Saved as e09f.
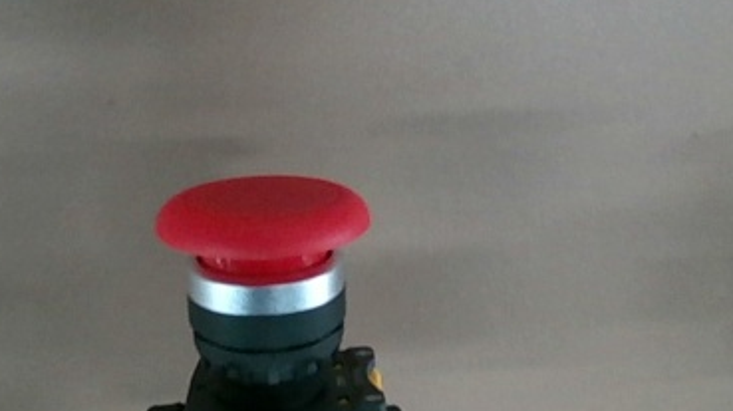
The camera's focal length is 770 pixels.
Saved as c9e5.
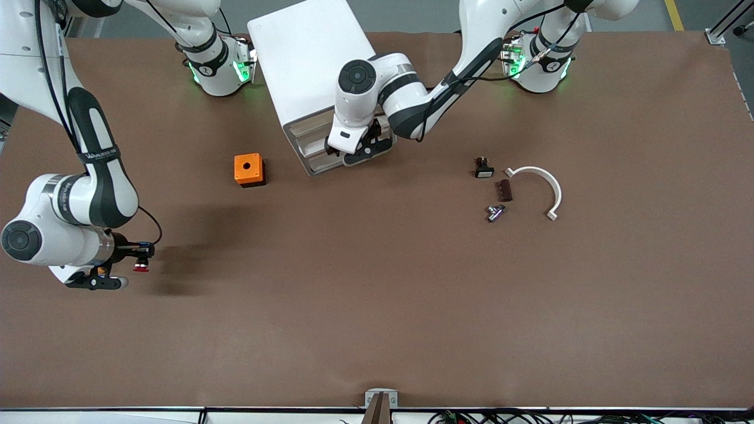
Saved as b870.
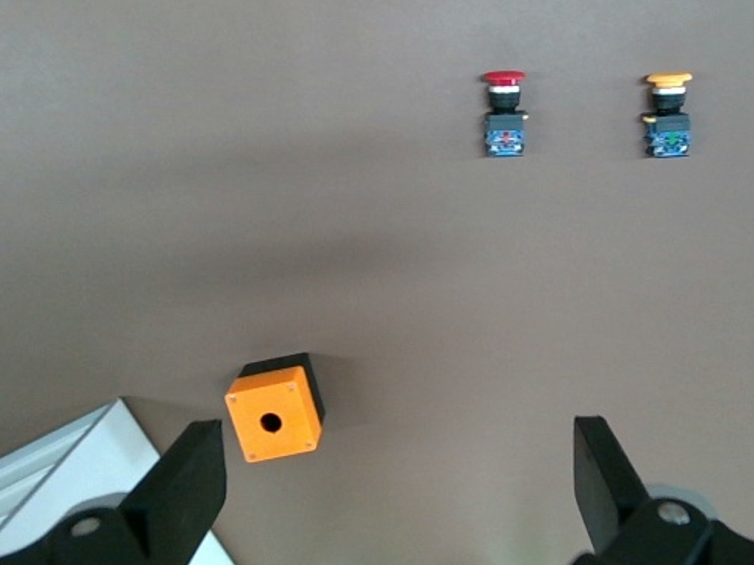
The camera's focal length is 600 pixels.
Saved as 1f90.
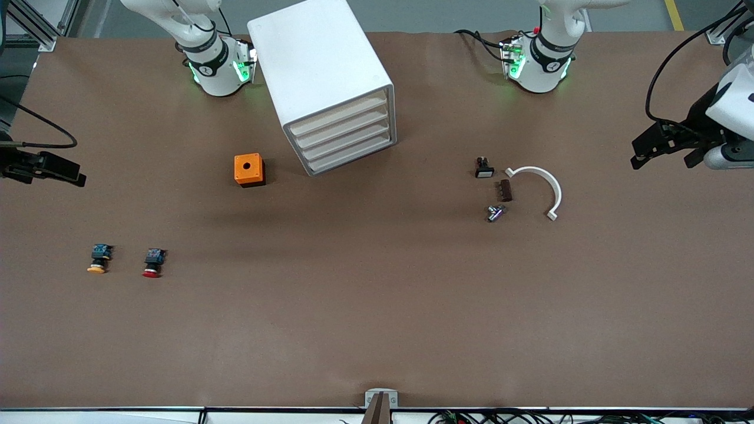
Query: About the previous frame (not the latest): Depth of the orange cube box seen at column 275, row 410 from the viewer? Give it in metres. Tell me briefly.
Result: Its depth is about 0.574 m.
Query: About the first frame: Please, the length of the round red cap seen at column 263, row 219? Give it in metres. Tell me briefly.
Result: Estimated 0.036 m.
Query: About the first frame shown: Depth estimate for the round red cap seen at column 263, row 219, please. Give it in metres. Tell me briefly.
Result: It's roughly 0.127 m from the lens.
